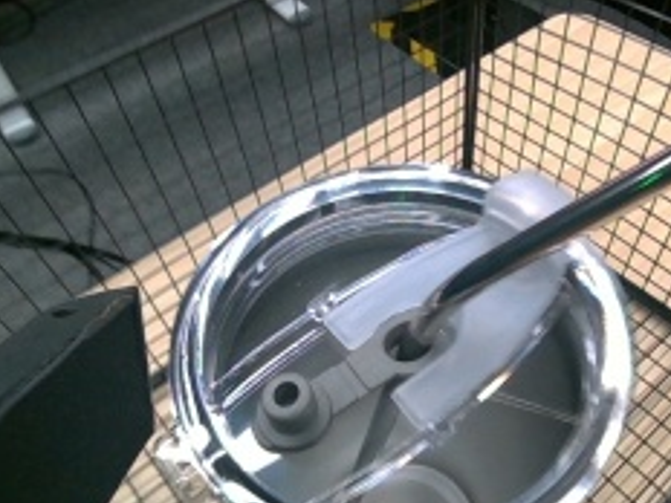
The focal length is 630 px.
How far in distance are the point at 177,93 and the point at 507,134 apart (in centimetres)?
130.1

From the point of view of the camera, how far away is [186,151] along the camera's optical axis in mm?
1436

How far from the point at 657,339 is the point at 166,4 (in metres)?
1.903

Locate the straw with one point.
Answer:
[588, 212]

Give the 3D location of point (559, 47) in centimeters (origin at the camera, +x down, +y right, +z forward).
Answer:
(-15.8, 17.4, 47.7)

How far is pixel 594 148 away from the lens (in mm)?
396

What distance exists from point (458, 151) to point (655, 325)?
0.556ft

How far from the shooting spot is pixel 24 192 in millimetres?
1443

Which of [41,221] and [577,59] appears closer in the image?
[577,59]

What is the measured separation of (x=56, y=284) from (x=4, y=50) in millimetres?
936

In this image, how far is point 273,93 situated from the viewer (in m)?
1.513

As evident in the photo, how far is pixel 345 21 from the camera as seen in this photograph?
1635mm

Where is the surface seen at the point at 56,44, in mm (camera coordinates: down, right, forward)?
(-565, -756, 1825)

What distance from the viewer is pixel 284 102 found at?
4.871 ft

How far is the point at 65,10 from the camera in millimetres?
1949

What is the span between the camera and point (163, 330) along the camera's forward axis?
0.344 metres
